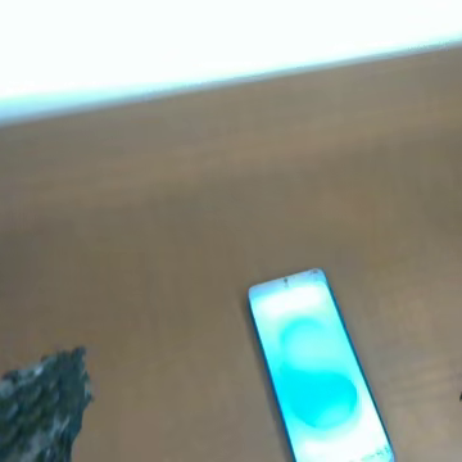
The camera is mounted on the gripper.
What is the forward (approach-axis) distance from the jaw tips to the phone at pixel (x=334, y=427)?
~6.1 inches

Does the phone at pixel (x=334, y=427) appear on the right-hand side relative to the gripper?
yes

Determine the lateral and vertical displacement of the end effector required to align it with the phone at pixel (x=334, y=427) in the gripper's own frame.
right: 1.5 inches, down: 8.3 inches

